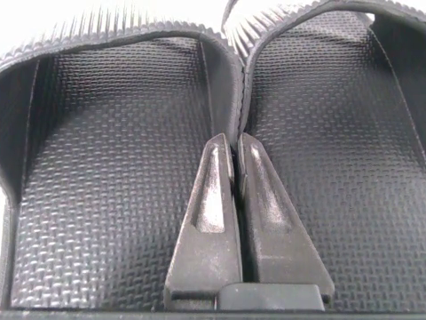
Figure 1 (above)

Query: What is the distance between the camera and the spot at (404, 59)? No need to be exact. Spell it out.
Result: ten inches
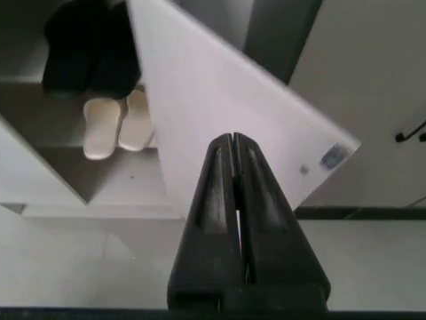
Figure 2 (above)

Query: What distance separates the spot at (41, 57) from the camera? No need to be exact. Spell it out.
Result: twenty-one inches
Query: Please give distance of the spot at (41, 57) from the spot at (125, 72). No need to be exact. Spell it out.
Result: seven inches
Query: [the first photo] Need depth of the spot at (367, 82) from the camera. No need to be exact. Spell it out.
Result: ten inches
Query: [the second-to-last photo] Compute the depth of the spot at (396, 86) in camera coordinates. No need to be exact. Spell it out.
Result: ten inches
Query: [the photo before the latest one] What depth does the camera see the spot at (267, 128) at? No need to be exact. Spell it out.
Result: nine inches
